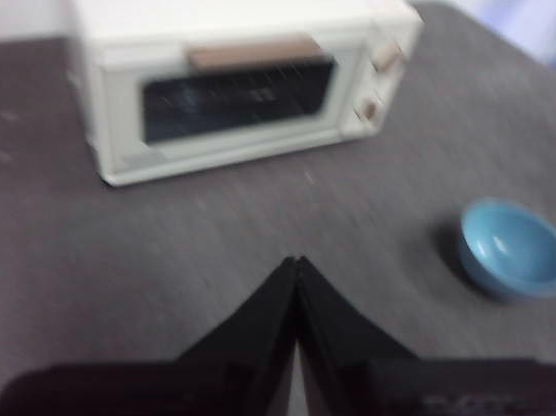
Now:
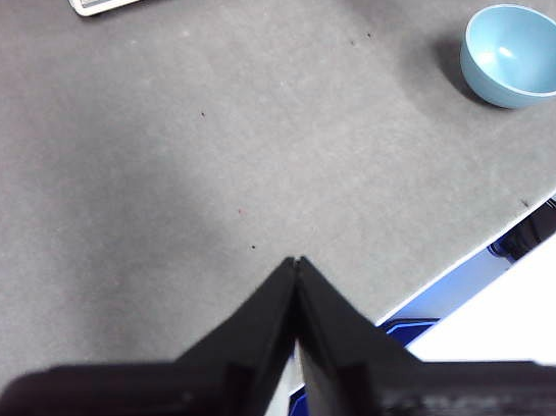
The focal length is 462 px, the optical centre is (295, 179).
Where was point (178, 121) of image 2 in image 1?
[180, 289]
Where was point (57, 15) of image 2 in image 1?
[85, 181]
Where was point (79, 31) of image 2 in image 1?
[102, 197]
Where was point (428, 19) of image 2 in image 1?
[426, 210]
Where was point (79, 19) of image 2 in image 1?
[104, 187]
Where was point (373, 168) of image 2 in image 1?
hidden
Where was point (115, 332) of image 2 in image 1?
out of view
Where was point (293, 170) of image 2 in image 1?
hidden
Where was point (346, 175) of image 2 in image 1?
hidden
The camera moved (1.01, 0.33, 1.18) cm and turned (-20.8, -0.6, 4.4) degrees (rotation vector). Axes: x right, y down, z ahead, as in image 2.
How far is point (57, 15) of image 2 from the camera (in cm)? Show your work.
Same point in image 1: (85, 181)
Lens distortion: small
Corrected for the turn = (85, 181) rotated by (20.8, 0.6, -4.4) degrees = (72, 24)
Shift in x = 72 - 57 = 15 px
Pixels from centre = 72 - 295 = -223 px
Depth = (focal length * move right - pixels from centre * move ahead) / shift = (462 * 1.01 - (-223) * 1.18) / 15 = (466.62 - (-263.14)) / 15 = 729.76 / 15 = 48.7 cm
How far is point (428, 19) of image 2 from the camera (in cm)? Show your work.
Same point in image 1: (426, 210)
Lens distortion: small
Corrected for the turn = (426, 210) rotated by (20.8, 0.6, -4.4) degrees = (433, 27)
Shift in y = 27 - 19 = 8 px, too small to triangulate
Estimated depth ~ 55.0 cm
